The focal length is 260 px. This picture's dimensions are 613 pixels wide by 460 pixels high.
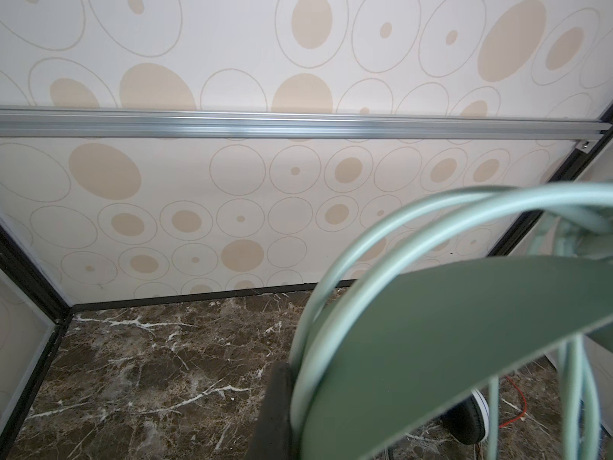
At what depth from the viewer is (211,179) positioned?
18.92 inches

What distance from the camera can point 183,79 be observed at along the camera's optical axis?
0.366 metres

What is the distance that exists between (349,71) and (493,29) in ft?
0.753

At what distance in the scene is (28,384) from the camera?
501 mm

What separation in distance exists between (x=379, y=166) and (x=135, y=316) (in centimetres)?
63.3

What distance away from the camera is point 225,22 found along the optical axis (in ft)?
1.104

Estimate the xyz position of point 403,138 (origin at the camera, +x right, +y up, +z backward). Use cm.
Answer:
(17.2, 15.3, -46.9)

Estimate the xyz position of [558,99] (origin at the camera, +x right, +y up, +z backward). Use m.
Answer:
(0.486, 0.236, -0.521)

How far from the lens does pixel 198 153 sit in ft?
1.457

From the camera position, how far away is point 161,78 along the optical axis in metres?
0.360

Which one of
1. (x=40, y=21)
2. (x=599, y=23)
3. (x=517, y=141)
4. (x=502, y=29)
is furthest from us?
(x=517, y=141)

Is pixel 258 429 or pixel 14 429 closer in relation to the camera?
pixel 258 429

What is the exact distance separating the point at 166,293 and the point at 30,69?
481 mm

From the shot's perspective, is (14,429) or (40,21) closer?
(40,21)

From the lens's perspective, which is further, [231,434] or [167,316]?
[167,316]

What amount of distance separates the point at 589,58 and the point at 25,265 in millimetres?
1116

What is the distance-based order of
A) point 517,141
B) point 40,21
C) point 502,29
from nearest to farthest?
point 40,21 < point 502,29 < point 517,141

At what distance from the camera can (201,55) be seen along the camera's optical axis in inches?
13.92

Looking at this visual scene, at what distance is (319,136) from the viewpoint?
430mm

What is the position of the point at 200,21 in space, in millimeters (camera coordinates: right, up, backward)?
(-139, 254, -331)

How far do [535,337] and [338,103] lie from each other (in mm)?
444

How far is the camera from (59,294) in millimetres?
574

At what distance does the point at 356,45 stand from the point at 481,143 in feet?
1.138
